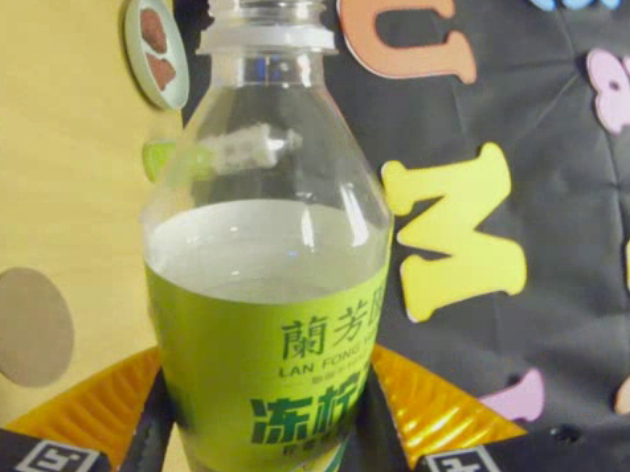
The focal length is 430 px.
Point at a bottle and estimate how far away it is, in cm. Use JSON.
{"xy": [269, 221], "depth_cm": 8.8}
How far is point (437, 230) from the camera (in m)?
0.757
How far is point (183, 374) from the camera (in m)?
0.100
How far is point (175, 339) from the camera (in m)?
0.097
